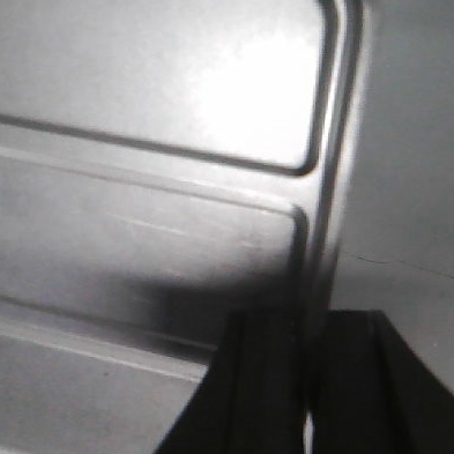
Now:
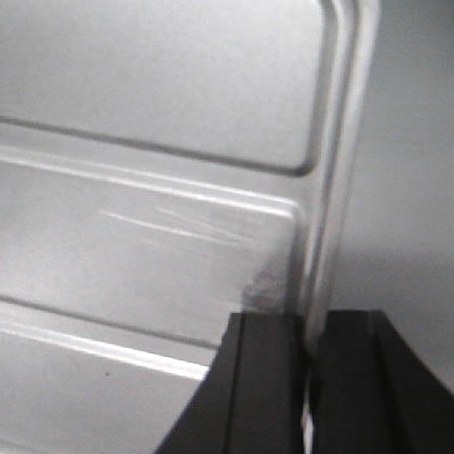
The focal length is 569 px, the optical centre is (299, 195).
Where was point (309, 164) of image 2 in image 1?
[310, 164]
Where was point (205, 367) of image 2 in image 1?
[204, 367]
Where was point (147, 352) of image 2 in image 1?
[146, 353]
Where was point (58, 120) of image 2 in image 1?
[57, 119]
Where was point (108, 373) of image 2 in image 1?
[107, 374]
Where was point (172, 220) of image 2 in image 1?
[172, 219]
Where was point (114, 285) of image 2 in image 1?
[114, 285]
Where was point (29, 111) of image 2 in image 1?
[28, 110]
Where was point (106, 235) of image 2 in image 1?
[106, 234]
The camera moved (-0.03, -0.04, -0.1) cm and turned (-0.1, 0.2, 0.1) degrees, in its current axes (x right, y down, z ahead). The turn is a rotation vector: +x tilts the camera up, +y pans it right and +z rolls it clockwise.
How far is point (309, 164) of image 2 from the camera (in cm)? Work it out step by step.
In image 1: (310, 164)
Lens distortion: small
Corrected for the turn = (310, 164) rotated by (0.1, -0.2, -0.1) degrees = (308, 163)
Disparity in x = 308 - 309 = -1 px, too small to triangulate
Estimated depth ≈ 11.0 cm
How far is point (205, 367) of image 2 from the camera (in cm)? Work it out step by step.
In image 1: (204, 367)
Lens distortion: small
Corrected for the turn = (204, 367) rotated by (0.1, -0.2, -0.1) degrees = (202, 366)
Disparity in x = 202 - 205 = -3 px, too small to triangulate
Estimated depth ≈ 13.1 cm
